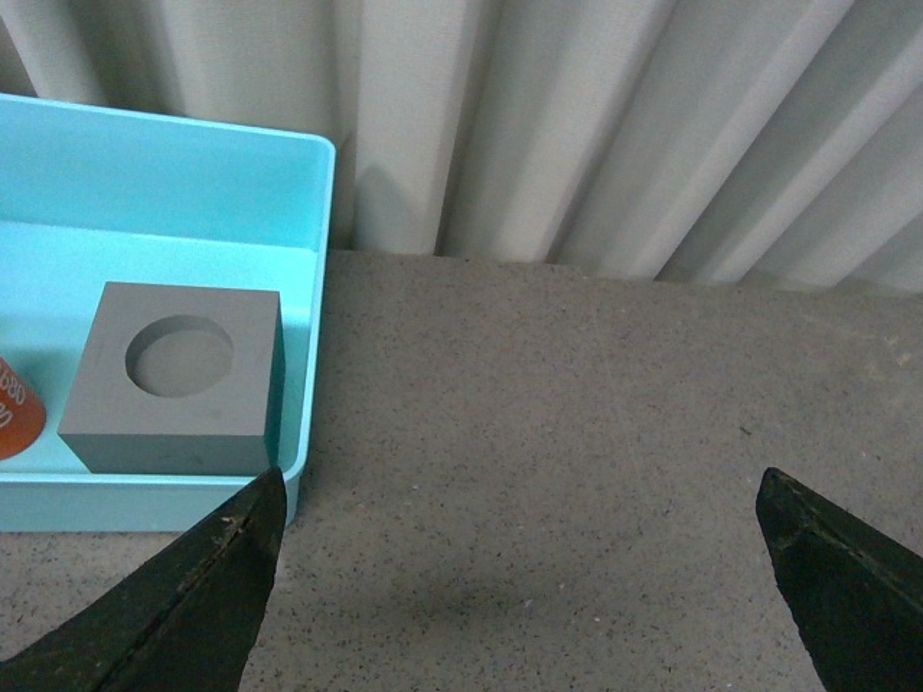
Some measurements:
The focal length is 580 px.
**Is the blue box near (117, 195) positioned to the left or right of the gripper in this frame?**
left

**Along the viewing direction, how far away is the orange cylinder near (20, 407)?**
30.7 centimeters

**If the gripper were to line up with the orange cylinder near (20, 407), would it shift left or right?**
left

**If the gripper moves 75 centimeters in the direction it points, is it still short of the blue box near (117, 195), or not? Write 1 for yes and 0 for no.**
0

